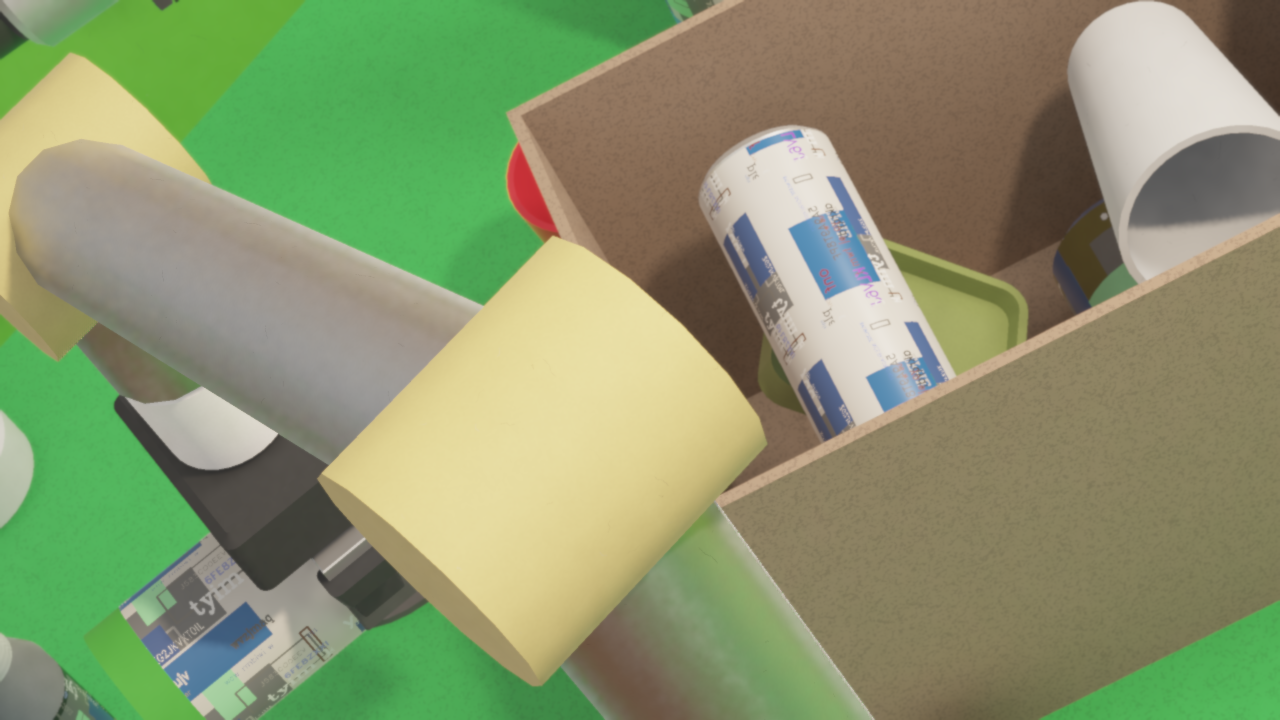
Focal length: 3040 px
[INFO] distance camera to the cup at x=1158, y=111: 105.3 centimeters
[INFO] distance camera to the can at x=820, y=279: 106.6 centimeters
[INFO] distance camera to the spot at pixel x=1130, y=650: 113.9 centimeters
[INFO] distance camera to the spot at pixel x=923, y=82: 116.5 centimeters
